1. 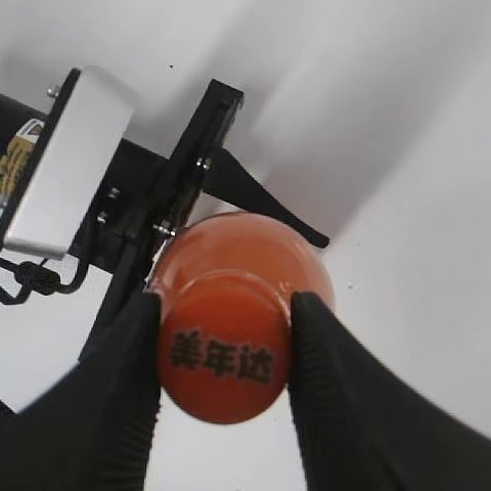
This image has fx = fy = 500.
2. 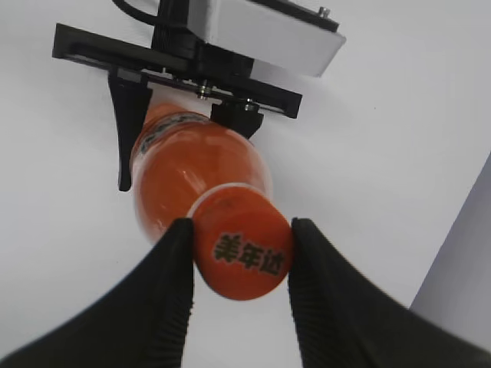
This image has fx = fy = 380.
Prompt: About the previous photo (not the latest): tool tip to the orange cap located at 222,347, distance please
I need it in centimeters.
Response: Distance from the claw tips to the orange cap located at 222,347 is estimated at 1.9 cm.

